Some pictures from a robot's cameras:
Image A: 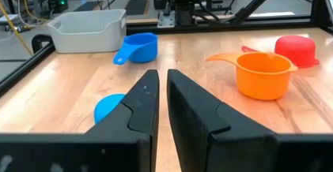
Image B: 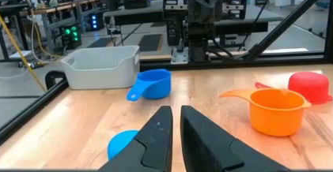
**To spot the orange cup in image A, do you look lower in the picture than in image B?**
No.

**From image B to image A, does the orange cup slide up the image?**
Yes.

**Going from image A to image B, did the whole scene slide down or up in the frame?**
Down.

